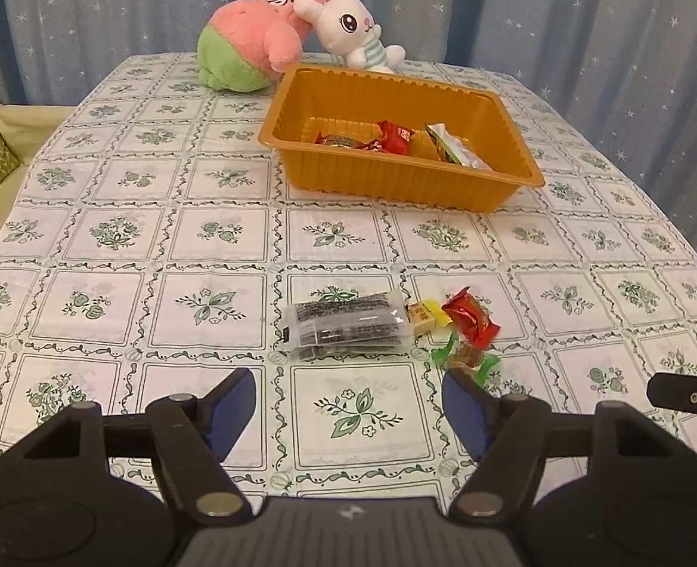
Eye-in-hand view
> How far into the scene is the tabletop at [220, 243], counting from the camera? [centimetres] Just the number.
36.6
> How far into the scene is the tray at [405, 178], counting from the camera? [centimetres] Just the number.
40.5
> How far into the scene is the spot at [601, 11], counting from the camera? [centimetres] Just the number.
72.0
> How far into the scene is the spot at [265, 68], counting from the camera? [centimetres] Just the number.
53.8
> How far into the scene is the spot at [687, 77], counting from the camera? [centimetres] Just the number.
72.6
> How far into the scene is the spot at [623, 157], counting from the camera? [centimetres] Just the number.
91.6
